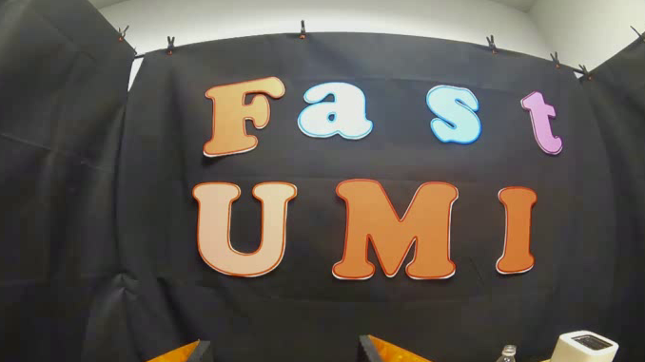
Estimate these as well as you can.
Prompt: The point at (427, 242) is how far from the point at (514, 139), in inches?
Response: Around 21.4in.

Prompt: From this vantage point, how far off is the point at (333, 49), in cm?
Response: Around 108.3cm.

